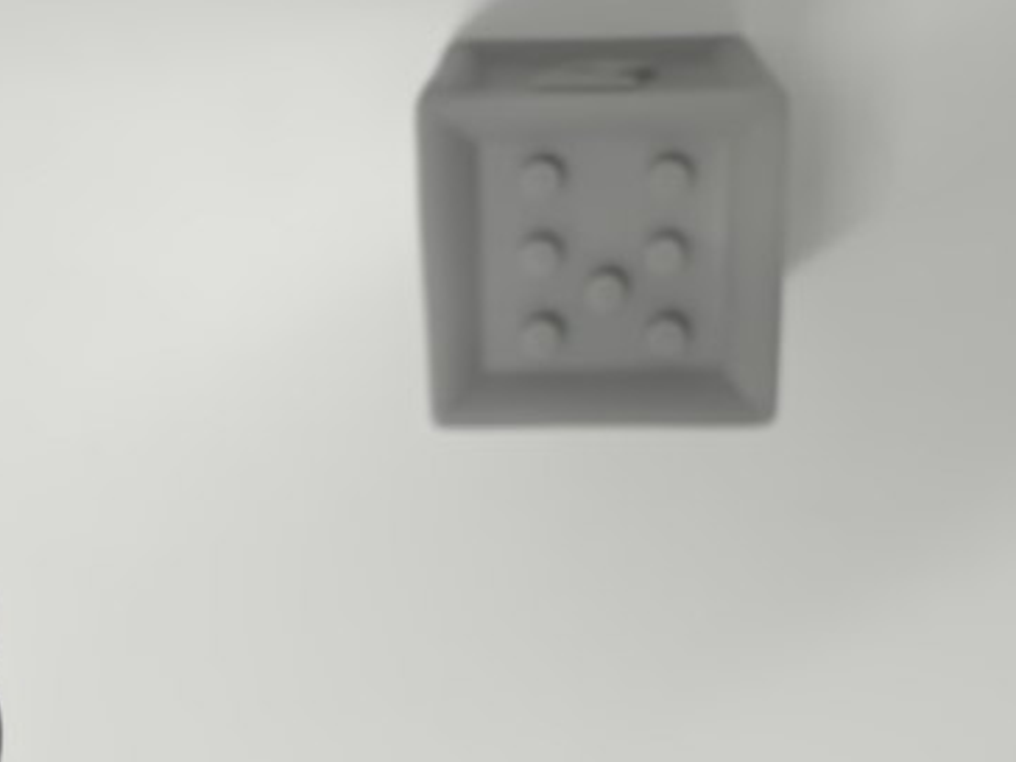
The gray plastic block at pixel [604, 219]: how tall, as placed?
5.3 cm
